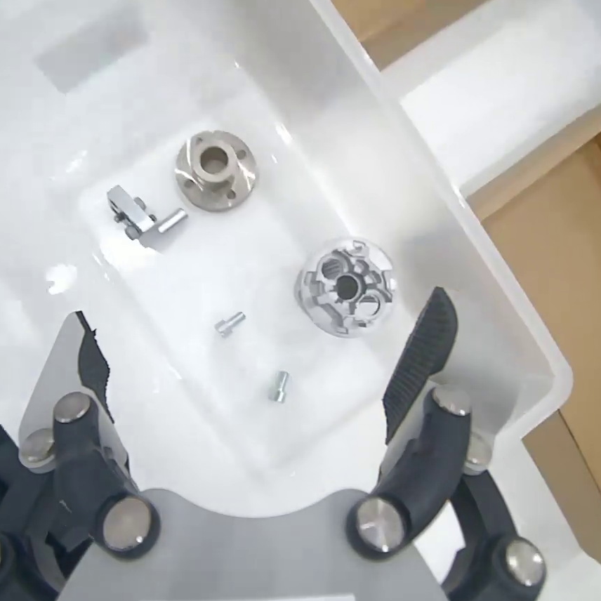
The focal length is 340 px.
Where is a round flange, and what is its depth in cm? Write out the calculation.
Location: (214, 175)
Edge pixels: (174, 171), (257, 171)
Apparent size = 257 - 174 = 83 px
Physical size ≈ 5.9 cm
Depth = focal length * physical size / apparent size = 340 * 5.9 / 83 = 24.2 cm
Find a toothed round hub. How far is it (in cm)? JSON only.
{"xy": [347, 294], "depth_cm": 19.3}
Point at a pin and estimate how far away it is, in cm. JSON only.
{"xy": [174, 221], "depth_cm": 23.0}
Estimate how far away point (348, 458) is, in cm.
24.9
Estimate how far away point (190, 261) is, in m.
0.240
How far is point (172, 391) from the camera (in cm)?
23.7
